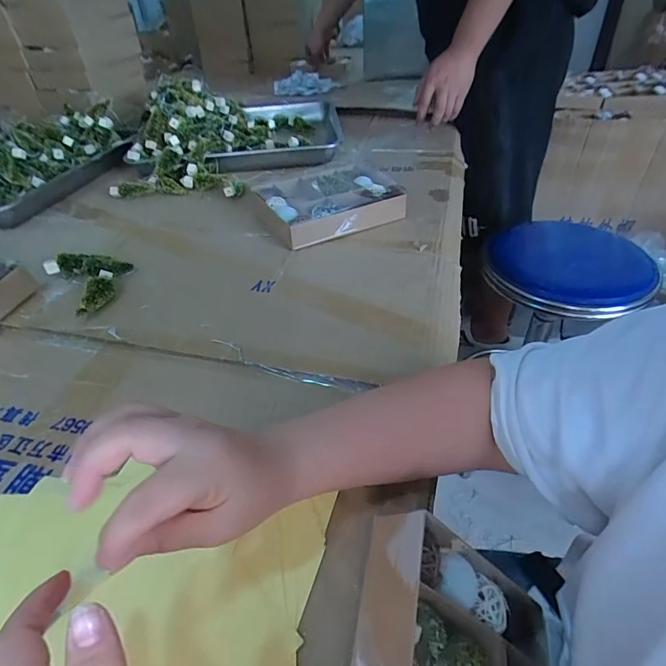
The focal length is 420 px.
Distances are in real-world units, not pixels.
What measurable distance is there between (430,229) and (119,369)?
1.582 feet

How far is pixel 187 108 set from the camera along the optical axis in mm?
857

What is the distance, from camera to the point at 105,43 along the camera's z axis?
1021 millimetres

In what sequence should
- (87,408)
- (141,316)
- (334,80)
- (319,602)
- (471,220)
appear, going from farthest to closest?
1. (334,80)
2. (471,220)
3. (141,316)
4. (87,408)
5. (319,602)

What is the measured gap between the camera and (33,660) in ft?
0.543

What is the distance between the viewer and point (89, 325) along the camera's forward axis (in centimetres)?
50.9

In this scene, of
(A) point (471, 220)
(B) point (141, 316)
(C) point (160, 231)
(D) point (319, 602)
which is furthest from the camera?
(A) point (471, 220)

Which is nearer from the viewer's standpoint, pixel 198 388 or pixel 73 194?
pixel 198 388

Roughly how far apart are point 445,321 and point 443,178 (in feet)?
1.354

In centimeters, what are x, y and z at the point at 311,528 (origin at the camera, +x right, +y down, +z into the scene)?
(-1.6, 14.9, 32.1)

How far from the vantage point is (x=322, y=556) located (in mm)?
307

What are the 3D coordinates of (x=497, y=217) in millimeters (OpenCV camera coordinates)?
(512, -358, 1308)

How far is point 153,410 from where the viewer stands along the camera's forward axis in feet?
0.763

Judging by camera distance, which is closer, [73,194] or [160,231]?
[160,231]

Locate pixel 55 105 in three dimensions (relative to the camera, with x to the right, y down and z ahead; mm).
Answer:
(-692, -569, 1052)

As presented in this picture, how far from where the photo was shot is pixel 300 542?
12.32 inches

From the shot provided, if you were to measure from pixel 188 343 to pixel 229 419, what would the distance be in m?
0.119

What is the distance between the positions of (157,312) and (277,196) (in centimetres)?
28.8

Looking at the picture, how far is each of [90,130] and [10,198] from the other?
0.804 feet

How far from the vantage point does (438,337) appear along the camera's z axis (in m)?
0.478

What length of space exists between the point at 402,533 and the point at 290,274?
38.0cm

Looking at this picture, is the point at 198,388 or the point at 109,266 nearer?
the point at 198,388

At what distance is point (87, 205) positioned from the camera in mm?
784
